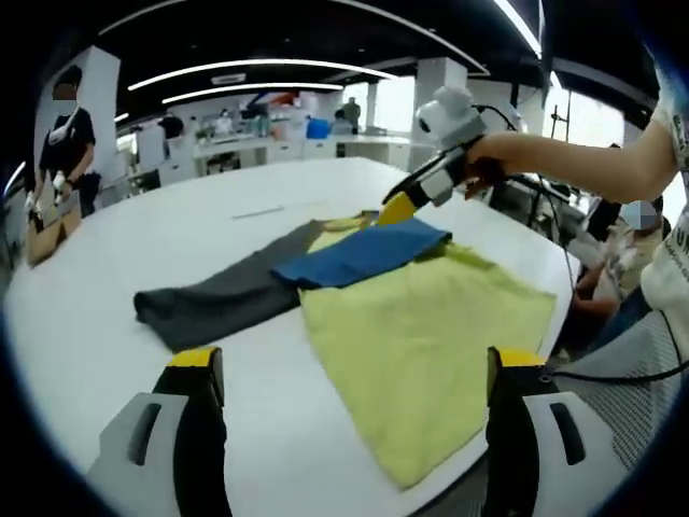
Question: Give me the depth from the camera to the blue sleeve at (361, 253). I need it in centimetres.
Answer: Approximately 36.2 cm.

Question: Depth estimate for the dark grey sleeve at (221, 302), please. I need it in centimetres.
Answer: Approximately 25.5 cm.

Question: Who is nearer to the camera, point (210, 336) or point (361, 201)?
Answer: Point (210, 336).

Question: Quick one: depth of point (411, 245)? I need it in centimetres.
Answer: Approximately 38.2 cm.

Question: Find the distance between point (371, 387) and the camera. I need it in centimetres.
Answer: Approximately 19.1 cm.

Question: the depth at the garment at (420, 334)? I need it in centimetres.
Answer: Approximately 24.6 cm.

